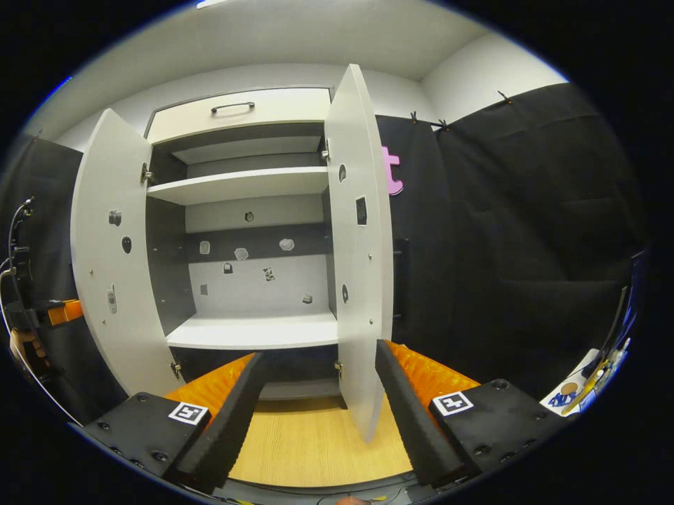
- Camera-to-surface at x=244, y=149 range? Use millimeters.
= 268
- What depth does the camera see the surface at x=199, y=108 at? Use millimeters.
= 171
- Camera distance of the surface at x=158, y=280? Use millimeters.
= 205
